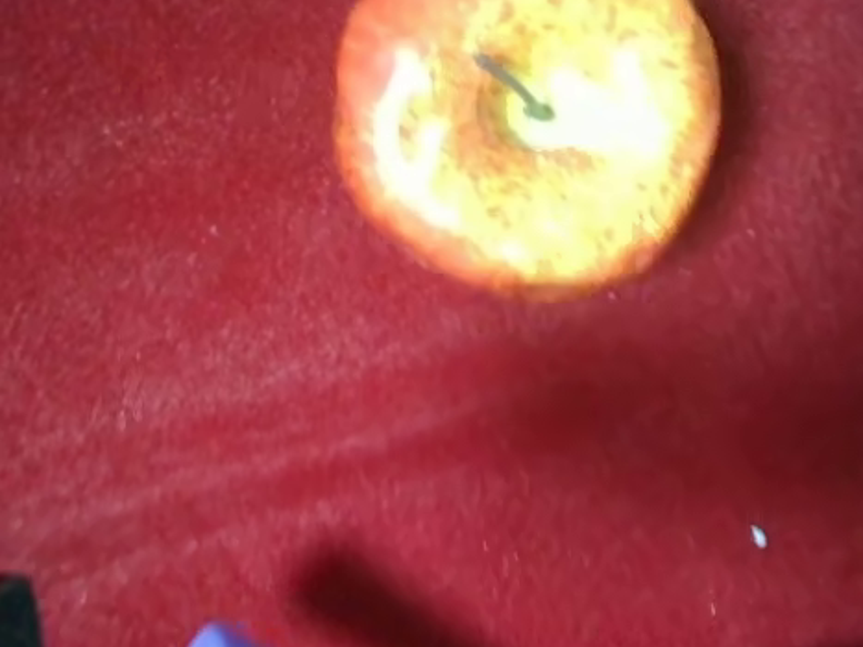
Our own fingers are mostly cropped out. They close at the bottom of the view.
What's the range from the camera to the apple at [529, 104]?
1. 196 millimeters
2. 417 millimeters
3. 885 millimeters
1
The apple at [529, 104] - up or down from the gripper axis in the wrist image?
1. up
2. down
1
